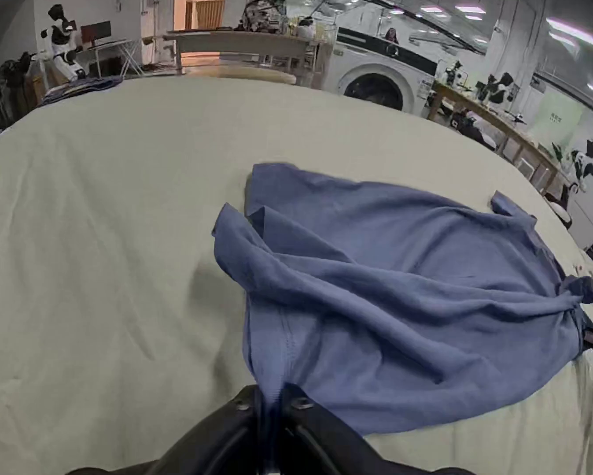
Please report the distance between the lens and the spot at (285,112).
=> 49.3 centimetres
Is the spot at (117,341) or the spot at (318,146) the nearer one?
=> the spot at (117,341)
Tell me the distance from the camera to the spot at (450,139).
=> 74.3 centimetres
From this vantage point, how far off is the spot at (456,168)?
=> 52.1 centimetres
